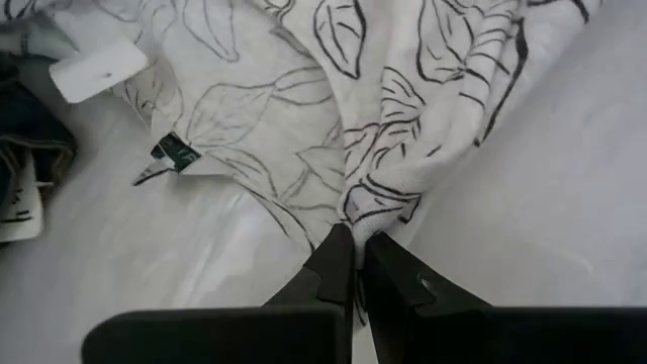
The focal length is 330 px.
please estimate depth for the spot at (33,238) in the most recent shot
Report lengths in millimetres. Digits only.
153
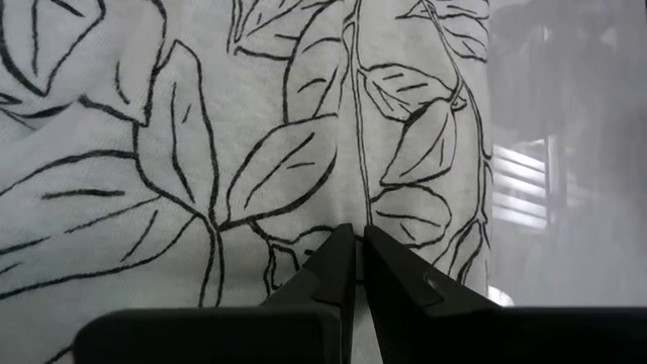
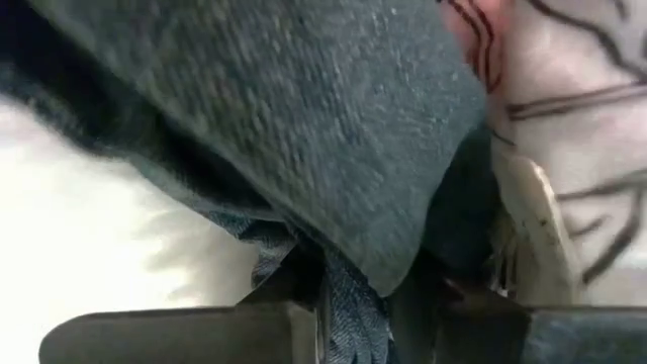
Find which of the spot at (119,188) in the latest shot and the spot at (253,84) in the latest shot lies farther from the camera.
spot at (119,188) in the latest shot
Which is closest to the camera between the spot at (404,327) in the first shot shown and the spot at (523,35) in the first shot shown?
spot at (404,327) in the first shot shown
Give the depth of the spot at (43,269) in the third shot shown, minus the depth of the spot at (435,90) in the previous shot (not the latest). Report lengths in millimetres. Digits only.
-32
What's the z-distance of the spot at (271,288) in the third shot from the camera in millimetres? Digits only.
65
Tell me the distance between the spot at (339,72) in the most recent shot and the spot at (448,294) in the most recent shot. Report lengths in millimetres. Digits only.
52
